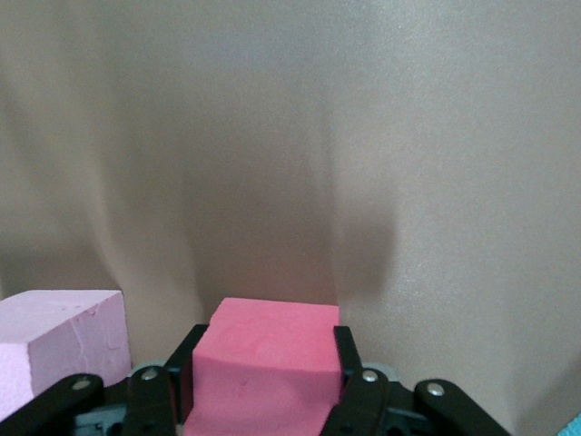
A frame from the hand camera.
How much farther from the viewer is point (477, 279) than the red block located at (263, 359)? Looks like 3.8 centimeters.
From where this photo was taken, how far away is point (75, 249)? Somewhere near 19.3 centimeters.
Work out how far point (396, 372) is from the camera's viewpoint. 17.7 centimeters, roughly.
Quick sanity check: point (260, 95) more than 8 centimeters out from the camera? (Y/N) Y
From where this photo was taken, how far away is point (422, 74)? 15.7 centimeters.
